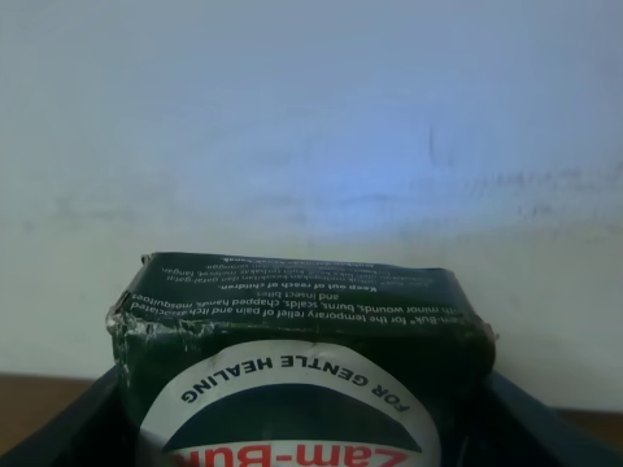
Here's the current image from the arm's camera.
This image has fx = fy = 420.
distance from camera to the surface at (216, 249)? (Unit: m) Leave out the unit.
0.229
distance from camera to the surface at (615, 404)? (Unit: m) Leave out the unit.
0.238
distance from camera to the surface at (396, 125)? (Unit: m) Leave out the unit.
0.179
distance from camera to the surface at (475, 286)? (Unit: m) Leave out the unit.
0.212
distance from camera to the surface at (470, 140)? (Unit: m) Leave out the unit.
0.177
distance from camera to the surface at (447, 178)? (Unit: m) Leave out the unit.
0.187
